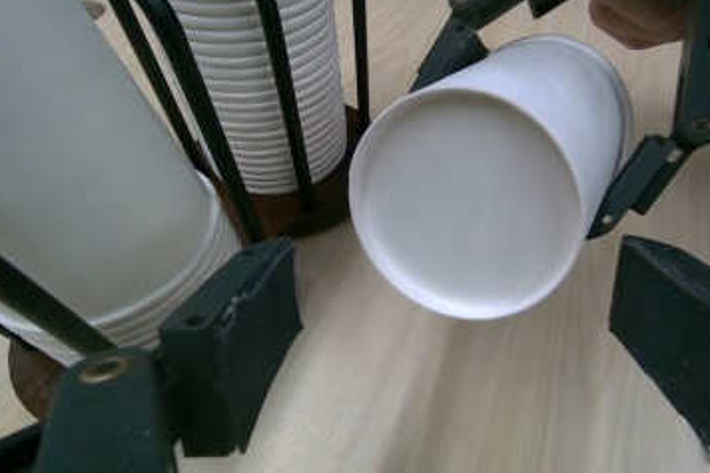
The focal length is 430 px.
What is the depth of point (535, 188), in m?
0.091
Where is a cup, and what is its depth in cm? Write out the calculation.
Position in the image: (487, 156)
Endpoints: (447, 78), (556, 286)
Apparent span = √((556 − 447)² + (286 − 78)²) = 235 px
Physical span ≈ 5.0 cm
Depth = focal length × physical span / apparent span = 430 × 5.0 / 235 = 9.1 cm
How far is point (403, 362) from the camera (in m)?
0.181
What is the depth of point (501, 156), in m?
0.091
